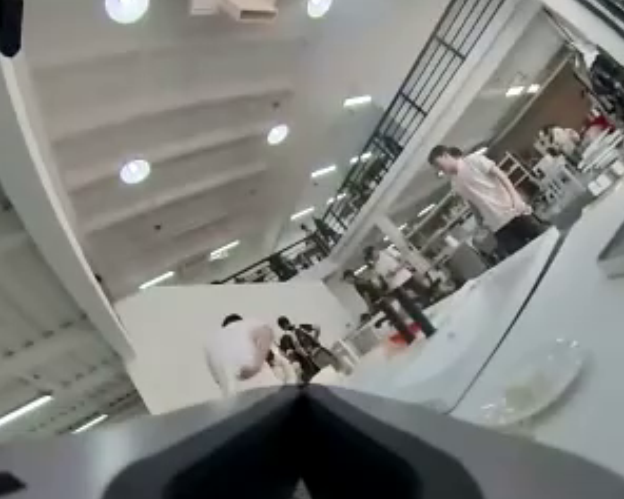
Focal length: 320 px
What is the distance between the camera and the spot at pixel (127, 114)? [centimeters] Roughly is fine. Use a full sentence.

From where the picture was taken, the spot at pixel (127, 114) is about 386 centimeters away.

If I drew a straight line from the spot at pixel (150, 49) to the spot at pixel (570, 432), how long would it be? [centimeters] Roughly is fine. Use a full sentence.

A string stretched from the spot at pixel (150, 49) to the spot at pixel (570, 432) would measure 479 centimeters.

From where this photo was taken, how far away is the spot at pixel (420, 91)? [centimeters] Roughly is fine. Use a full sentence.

The z-distance from the camera to the spot at pixel (420, 91) is 484 centimeters.

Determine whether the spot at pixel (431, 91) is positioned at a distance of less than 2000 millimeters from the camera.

No

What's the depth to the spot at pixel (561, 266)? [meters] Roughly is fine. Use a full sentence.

The spot at pixel (561, 266) sits 0.64 meters from the camera.

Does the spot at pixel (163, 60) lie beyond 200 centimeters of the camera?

Yes

